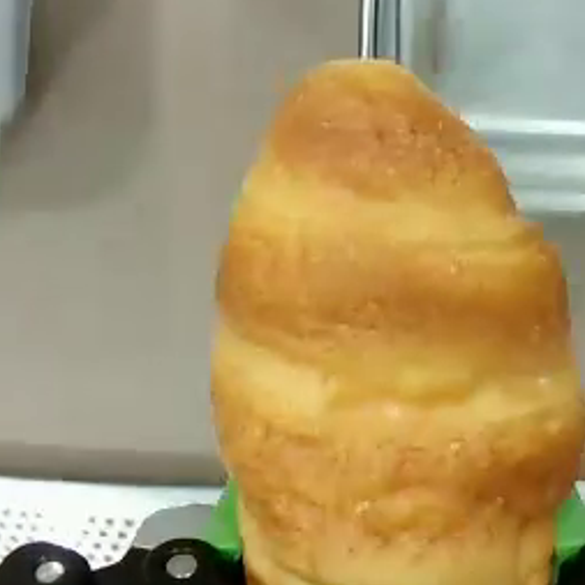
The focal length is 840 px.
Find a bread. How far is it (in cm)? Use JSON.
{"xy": [398, 387], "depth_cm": 9.1}
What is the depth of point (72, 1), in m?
0.257
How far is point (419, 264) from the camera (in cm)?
9.2
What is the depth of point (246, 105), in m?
0.272
